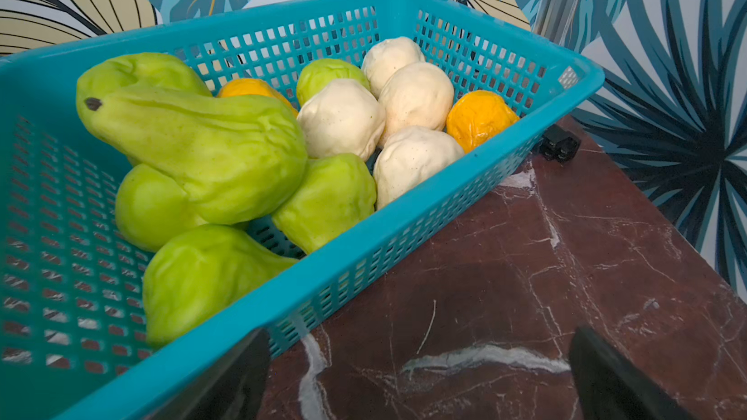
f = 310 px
How big is the gap between the gripper tips and the teal basket at <80, 379>? Use cm. -> 13.4 centimetres
